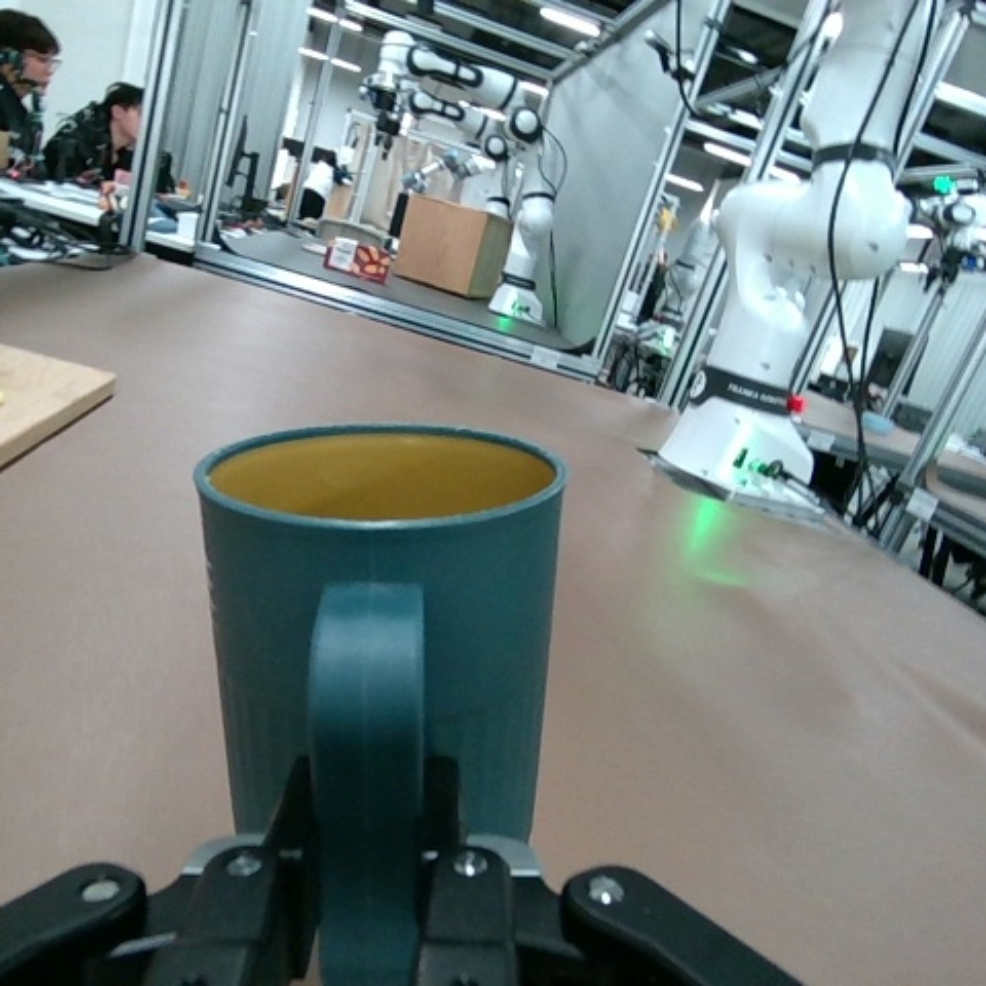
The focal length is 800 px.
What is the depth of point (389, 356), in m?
1.299
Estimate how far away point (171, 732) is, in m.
0.306
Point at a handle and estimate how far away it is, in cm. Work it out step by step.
Position in the image: (364, 678)
Edges: (313, 784), (420, 784)
Size in pixels = 420 - 313 = 107 px
Actual size ≈ 1.7 cm
Distance = focal length * actual size / size in pixels = 800 * 1.7 / 107 = 12.7 cm
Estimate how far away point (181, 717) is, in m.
0.317
